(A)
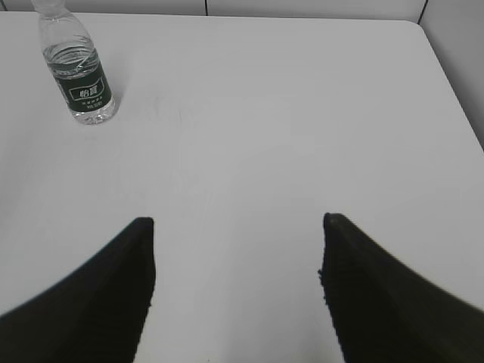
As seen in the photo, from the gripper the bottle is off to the left.
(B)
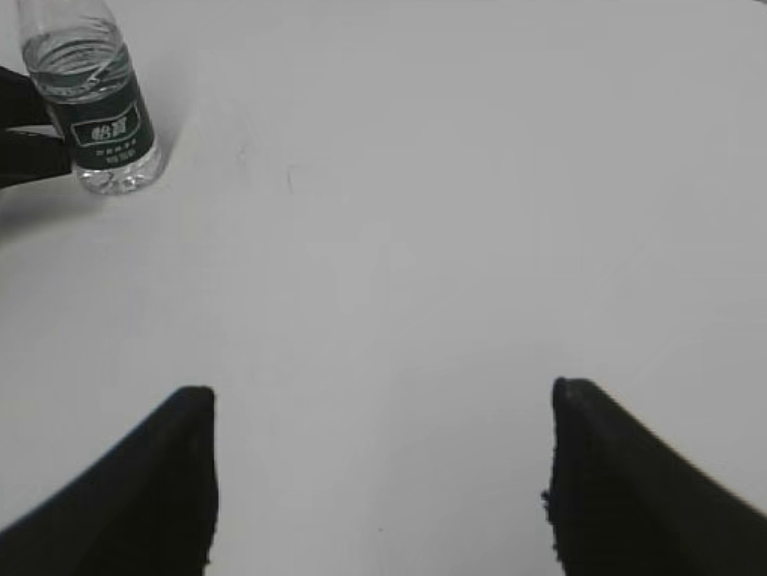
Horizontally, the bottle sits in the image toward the left.
